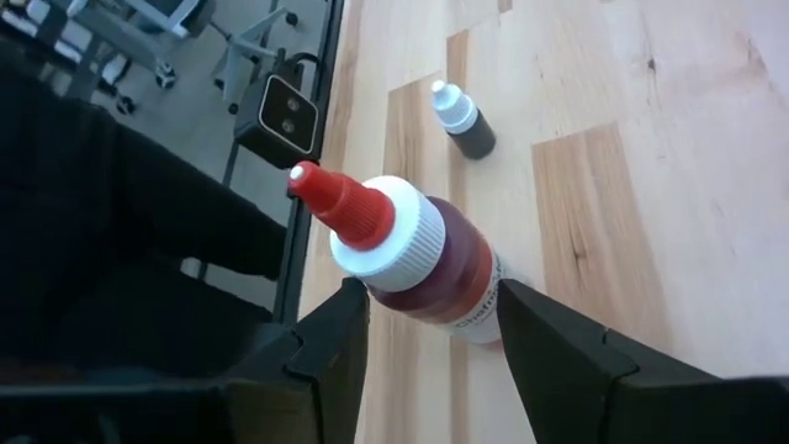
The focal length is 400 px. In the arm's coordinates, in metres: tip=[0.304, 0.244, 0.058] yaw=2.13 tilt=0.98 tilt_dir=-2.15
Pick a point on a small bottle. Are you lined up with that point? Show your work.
Small bottle: pixel (407, 242)
Where the gripper would land if lowered straight down: (435, 295)
Error right in the picture ≈ 0.007 m (measured in the arm's xy plane; from this camera angle, the point appears left of the landing spot)
Error up in the picture ≈ 0.003 m
Picture right, in the arm's axes = (cos(yaw), sin(yaw)) = (cos(2.13), sin(2.13)) = (-0.531, 0.848)
Picture up, in the arm's axes = (-sin(yaw), cos(yaw)) = (-0.848, -0.531)
Move = error right × picture right + error up × picture up = 0.007 × (-0.531, 0.848) + 0.003 × (-0.848, -0.531) = (-0.006, 0.004) m
Goal = tip + move = (0.304, 0.244) + (-0.006, 0.004) = (0.298, 0.248) m
Distance to move = √((-0.006)² + 0.004²) = 0.007 m
Lined up (within 0.02 m)? 0.007 < 0.02, so yes
